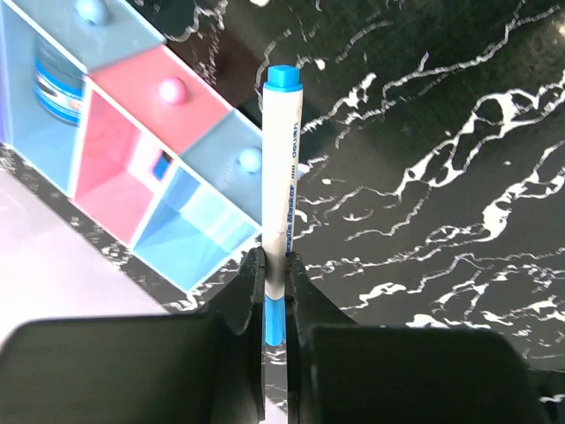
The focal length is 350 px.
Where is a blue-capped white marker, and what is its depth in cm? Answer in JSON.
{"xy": [283, 87], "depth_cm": 11.0}
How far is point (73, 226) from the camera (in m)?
0.557
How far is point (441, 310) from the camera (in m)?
0.309
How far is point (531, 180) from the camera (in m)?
0.209
